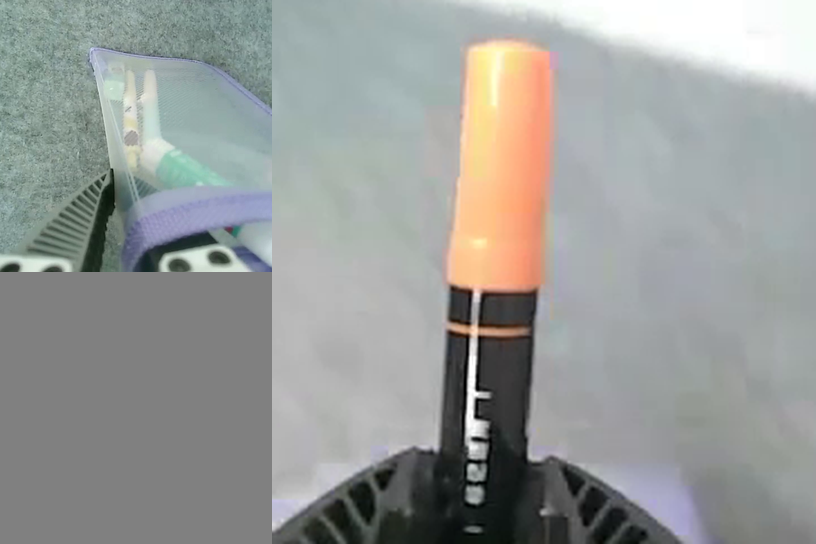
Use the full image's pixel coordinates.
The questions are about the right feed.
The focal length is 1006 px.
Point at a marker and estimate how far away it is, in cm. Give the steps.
Pixel: (494, 231)
Endpoints: (441, 447), (526, 453)
Apparent span = √((526 − 441)² + (453 − 447)²) = 85 px
Real span ≈ 1.1 cm
Distance from the camera = focal length × real span ÷ apparent span = 1006 × 1.1 ÷ 85 = 13.0 cm
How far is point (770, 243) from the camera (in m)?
0.471
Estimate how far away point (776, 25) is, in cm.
45.6
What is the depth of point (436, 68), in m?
0.579
